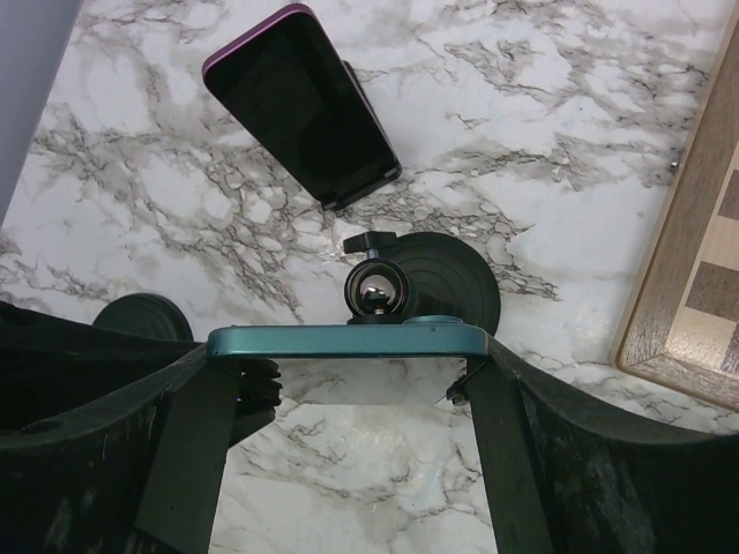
(1) If the round-based stand @ (150, 316) swapped spots with whatever lies at the centre of the frame, would the round-based stand @ (150, 316) head right or left?
Solution: Right
(2) Would the purple-edged phone survive a crop that discards everything to the right of the gripper?
Solution: Yes
